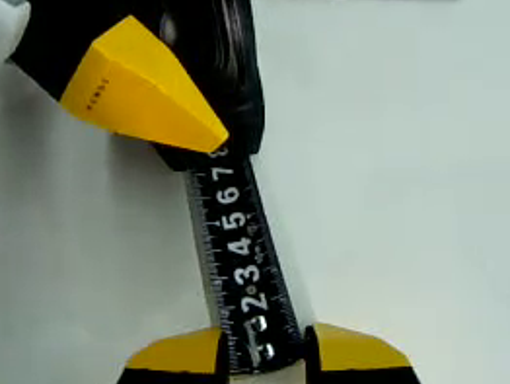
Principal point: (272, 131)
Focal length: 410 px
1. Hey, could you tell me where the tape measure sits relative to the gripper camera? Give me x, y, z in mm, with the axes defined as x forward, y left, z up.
(119, 8, -46)
